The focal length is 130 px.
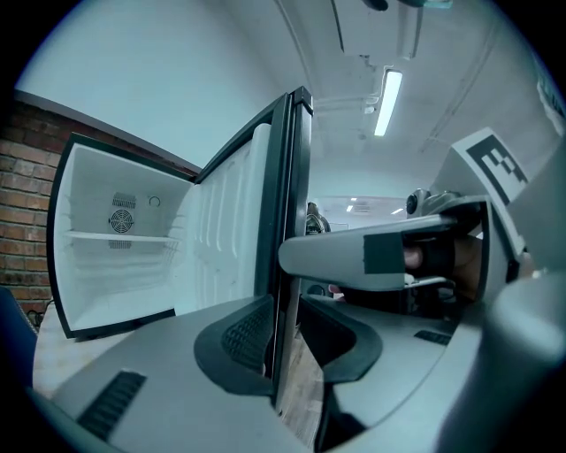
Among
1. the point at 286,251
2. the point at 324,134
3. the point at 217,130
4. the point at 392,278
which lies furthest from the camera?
the point at 324,134

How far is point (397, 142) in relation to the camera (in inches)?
77.11

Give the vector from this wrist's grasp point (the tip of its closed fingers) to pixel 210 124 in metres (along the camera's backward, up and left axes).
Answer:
(-0.591, 0.756, 0.509)

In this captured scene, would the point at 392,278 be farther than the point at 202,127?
No

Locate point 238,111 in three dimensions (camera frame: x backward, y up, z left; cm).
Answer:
(-89.5, 100.6, 40.0)

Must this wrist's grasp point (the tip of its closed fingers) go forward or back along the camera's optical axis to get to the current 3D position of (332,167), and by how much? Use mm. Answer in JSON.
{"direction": "forward", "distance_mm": 2669}

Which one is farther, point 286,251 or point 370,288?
point 286,251

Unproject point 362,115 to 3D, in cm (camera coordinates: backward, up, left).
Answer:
(-149.2, 170.1, -116.1)

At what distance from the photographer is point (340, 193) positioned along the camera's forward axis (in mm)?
2794

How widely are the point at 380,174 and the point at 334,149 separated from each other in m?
1.158

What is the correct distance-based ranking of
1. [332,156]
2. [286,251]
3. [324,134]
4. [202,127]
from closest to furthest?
[286,251]
[202,127]
[324,134]
[332,156]

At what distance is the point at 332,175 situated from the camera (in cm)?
281.1

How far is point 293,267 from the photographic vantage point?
0.289ft

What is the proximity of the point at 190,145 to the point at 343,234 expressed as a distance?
3.058ft

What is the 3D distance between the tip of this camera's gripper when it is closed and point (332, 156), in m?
3.326

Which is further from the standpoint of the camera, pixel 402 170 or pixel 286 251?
pixel 402 170

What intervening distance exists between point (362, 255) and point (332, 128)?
9.002 ft

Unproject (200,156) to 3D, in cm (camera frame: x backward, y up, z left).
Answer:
(-68.9, 44.6, 52.4)

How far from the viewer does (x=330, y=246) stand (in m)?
0.070

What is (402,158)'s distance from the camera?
7.323ft

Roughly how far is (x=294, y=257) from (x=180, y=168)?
0.976 m

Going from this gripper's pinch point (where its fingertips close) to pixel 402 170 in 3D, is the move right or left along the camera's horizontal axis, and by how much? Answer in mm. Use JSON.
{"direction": "right", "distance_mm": 2626}

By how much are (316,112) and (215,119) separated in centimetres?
151.7

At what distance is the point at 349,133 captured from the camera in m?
1.989

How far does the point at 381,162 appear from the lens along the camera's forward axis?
2423 mm

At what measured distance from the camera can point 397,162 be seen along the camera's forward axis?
2291mm

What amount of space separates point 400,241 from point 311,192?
310.2cm
